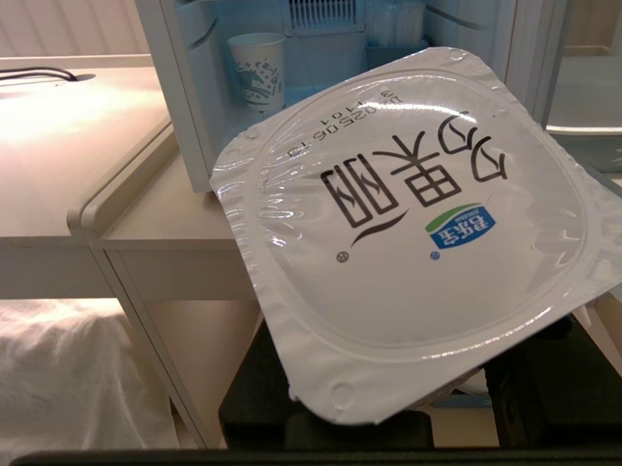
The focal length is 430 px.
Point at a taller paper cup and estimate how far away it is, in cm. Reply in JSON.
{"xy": [255, 47], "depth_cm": 52.8}
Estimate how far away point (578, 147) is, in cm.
52.1
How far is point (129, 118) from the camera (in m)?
0.734
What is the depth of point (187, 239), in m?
0.451
